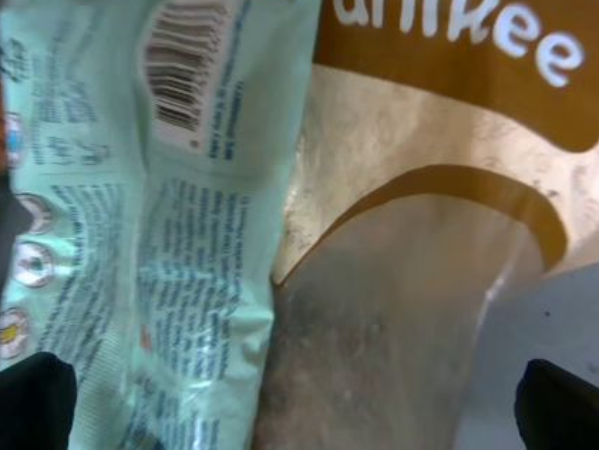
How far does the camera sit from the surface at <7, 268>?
14.6 cm
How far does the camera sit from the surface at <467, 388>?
13.7 cm
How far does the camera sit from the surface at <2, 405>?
7.5 cm
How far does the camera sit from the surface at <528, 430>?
9.3 cm
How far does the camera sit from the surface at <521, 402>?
9.6 cm
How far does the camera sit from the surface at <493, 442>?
14.2 cm
